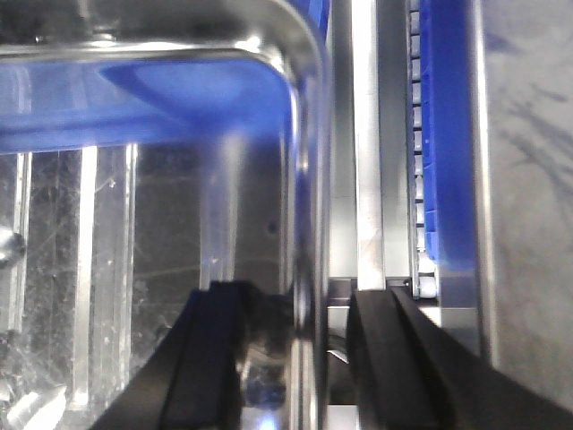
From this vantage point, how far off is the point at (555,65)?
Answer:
85 mm
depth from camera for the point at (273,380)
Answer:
120 mm
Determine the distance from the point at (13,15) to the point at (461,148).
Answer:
134 mm
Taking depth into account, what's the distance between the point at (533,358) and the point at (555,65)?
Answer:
55 mm
